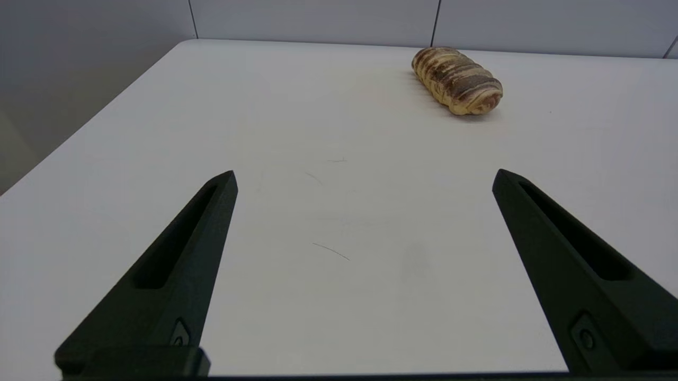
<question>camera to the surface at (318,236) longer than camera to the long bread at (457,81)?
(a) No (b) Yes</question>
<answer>(a) No</answer>
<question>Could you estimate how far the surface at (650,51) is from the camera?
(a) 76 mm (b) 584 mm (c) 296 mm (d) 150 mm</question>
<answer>(b) 584 mm</answer>
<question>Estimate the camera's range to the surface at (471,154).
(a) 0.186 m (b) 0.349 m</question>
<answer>(b) 0.349 m</answer>
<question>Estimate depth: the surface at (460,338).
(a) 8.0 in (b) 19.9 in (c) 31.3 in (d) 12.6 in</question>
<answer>(a) 8.0 in</answer>
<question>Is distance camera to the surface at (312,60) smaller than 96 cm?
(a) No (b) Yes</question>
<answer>(b) Yes</answer>
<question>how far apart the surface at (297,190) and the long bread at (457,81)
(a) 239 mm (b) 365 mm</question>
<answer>(a) 239 mm</answer>
